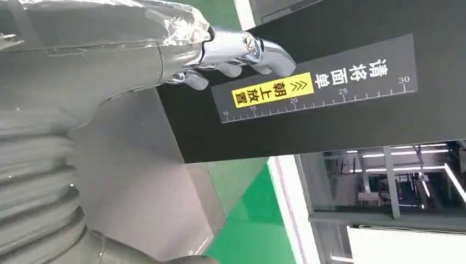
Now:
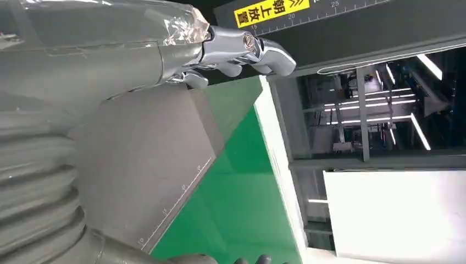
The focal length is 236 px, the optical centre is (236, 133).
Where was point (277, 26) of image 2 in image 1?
[278, 109]
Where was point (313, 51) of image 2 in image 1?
[319, 138]
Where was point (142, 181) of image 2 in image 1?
out of view
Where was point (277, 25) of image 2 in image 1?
[278, 108]
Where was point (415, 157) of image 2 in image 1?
[453, 217]
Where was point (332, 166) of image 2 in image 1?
[358, 222]
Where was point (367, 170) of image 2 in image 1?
[398, 229]
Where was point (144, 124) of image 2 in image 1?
[127, 210]
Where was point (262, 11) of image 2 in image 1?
[262, 93]
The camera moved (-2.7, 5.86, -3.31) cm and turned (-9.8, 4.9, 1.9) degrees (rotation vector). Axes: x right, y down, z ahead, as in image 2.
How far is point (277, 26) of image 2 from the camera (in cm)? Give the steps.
Match in image 1: (278, 109)
Lens distortion: small
Corrected for the turn = (278, 109) rotated by (9.8, -4.9, -1.9) degrees = (257, 66)
Shift in y = 66 - 26 = 40 px
Pixels from centre = 66 - 133 = -67 px
Depth = (focal length · move down - pixels from centre · move ahead) / shift = (236 · 5.86 - (-67) · (-3.31)) / 40 = (1382.96 - 221.77) / 40 = 1161.19 / 40 = 29.0 cm
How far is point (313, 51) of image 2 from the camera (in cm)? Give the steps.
Match in image 1: (319, 138)
Lens distortion: small
Corrected for the turn = (319, 138) rotated by (9.8, -4.9, -1.9) degrees = (297, 95)
Shift in y = 95 - 51 = 44 px
Pixels from centre = 95 - 133 = -38 px
Depth = (focal length · move down - pixels from centre · move ahead) / shift = (236 · 5.86 - (-38) · (-3.31)) / 44 = (1382.96 - 125.78) / 44 = 1257.18 / 44 = 28.6 cm
